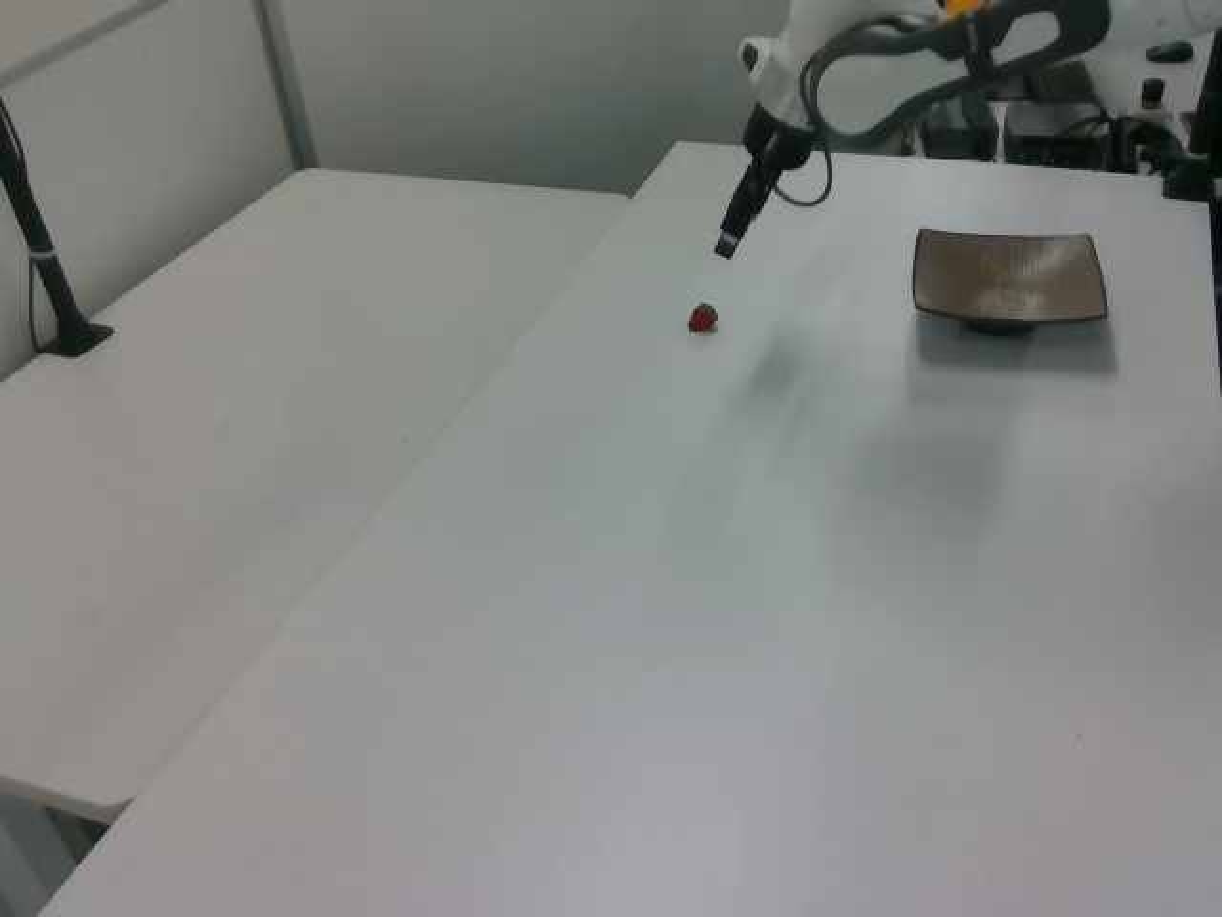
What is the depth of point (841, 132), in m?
1.052
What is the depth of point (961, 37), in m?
0.966
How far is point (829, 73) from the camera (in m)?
1.031
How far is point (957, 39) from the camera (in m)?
0.968
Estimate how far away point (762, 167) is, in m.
1.223
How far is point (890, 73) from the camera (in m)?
1.003
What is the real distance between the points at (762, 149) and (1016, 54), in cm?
31.4
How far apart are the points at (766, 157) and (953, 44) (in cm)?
27.5
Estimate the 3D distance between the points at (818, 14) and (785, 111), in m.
0.102
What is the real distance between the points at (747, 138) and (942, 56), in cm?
28.1
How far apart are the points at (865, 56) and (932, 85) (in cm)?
6.4
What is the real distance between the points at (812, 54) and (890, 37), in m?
0.118
